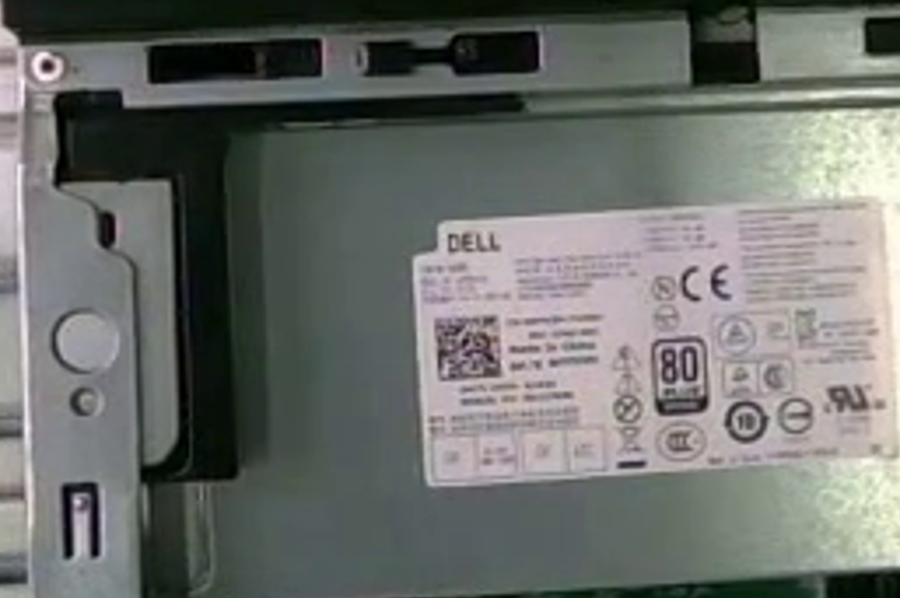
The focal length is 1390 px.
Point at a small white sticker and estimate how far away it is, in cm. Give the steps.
Location: (705, 337)
Edges: (417, 357), (882, 324)
Span in pixels = √((882 - 417)² + (357 - 324)²) = 466 px
Real span ≈ 7.6 cm
Distance = focal length × real span / span in pixels = 1390 × 7.6 / 466 = 22.7 cm
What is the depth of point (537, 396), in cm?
22.2
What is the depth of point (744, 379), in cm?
22.3
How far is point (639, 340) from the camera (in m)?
0.223
